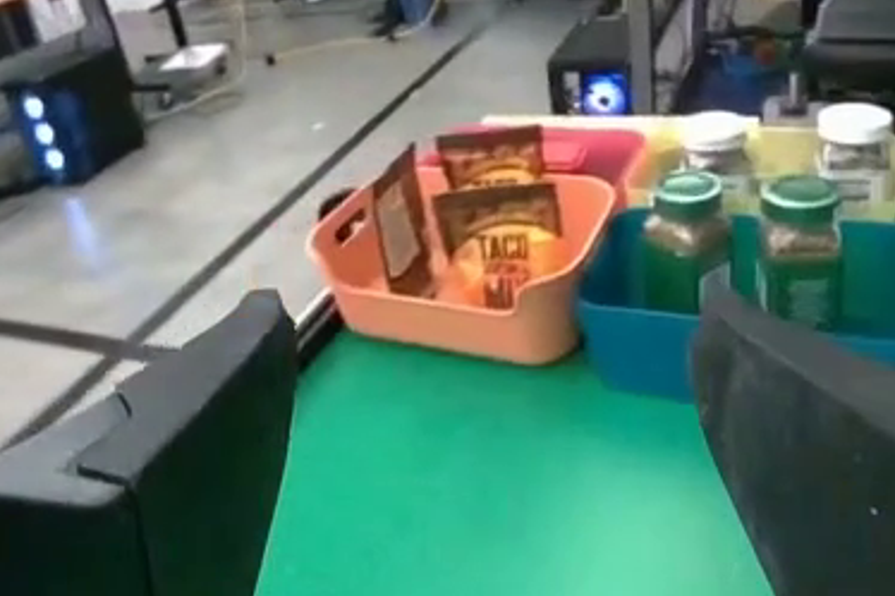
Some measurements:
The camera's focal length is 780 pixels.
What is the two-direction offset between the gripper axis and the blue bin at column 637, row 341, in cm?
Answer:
Right 12 cm; down 19 cm
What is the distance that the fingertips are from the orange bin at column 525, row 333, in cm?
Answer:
42 cm
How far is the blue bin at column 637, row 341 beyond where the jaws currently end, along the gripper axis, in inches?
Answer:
13 in
